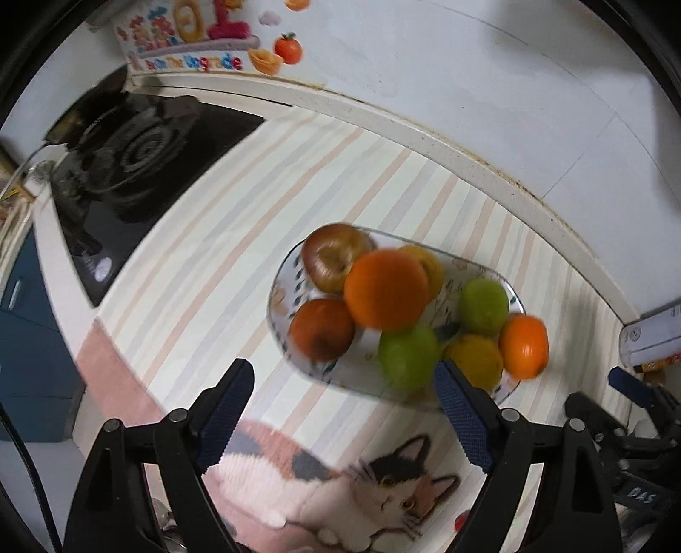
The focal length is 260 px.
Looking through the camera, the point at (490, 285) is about 22.3 cm away.
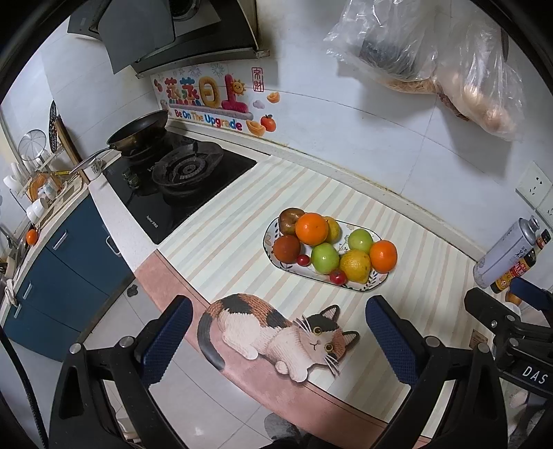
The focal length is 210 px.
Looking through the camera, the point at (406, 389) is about 26.9 cm away.
